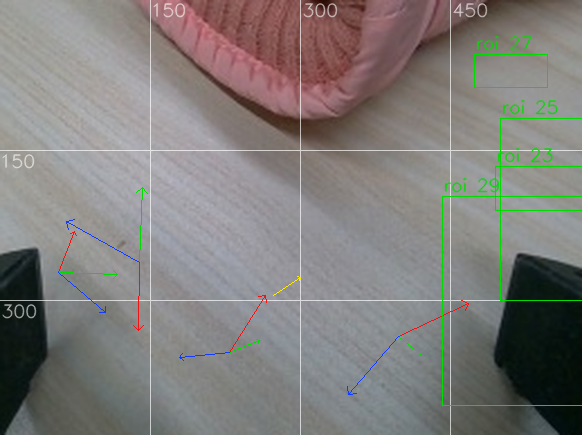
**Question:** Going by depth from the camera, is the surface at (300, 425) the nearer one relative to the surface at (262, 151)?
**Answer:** yes

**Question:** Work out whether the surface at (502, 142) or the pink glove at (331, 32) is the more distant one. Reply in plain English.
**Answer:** That's the surface at (502, 142).

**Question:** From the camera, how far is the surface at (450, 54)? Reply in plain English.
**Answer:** Estimated at 14.8 centimeters.

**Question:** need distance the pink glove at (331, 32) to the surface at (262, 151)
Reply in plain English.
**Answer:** Around 3.3 centimeters, point to point.

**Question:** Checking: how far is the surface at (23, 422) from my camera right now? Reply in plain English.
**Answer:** Estimated at 8.7 centimeters.

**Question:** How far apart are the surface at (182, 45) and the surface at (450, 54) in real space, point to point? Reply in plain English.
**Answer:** Approximately 7.6 centimeters.

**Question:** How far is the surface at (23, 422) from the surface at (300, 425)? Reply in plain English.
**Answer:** About 5.4 centimeters.

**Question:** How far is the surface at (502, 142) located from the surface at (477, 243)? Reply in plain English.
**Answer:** roughly 3.2 centimeters

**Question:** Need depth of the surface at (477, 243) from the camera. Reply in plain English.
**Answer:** Depth: 11.9 centimeters.

